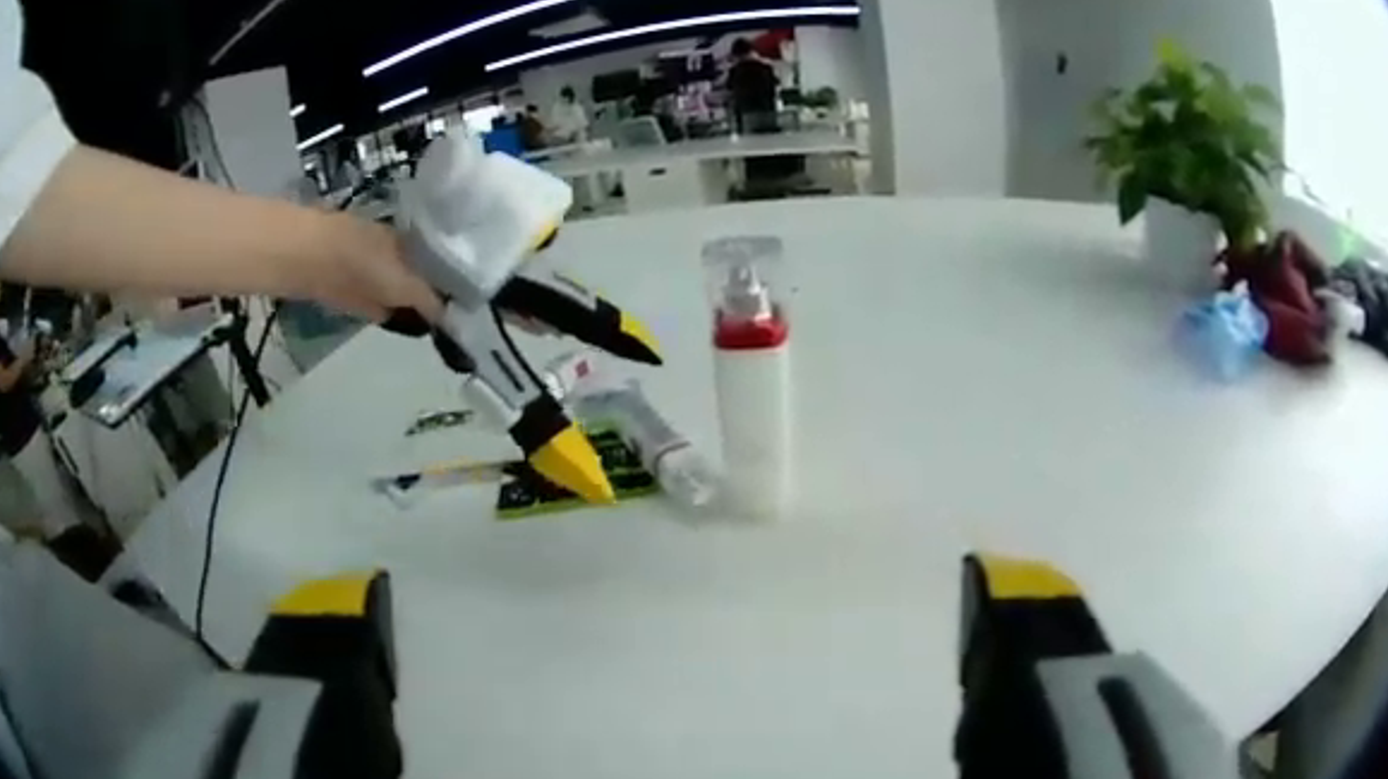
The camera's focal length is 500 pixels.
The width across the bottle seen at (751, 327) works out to 3.8 cm.
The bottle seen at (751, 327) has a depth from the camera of 24.4 cm.
